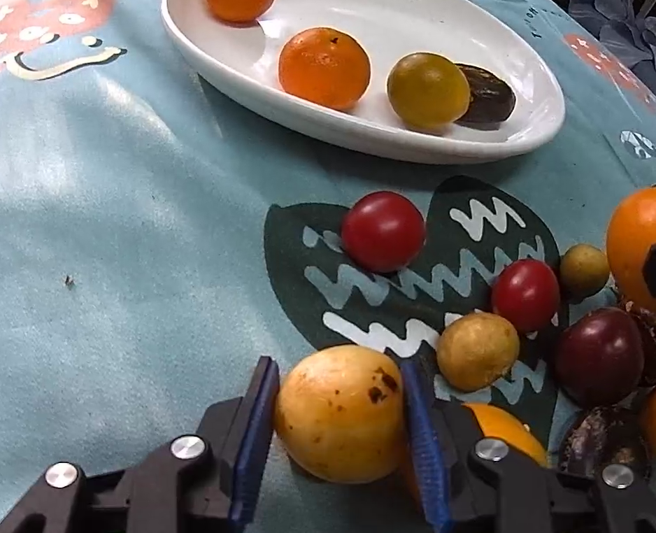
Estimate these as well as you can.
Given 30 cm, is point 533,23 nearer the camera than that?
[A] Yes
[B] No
B
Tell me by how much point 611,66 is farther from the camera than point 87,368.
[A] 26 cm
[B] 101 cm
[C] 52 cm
A
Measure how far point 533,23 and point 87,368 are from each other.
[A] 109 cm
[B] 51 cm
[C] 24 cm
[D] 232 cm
B
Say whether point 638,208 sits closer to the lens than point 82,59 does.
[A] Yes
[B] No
A
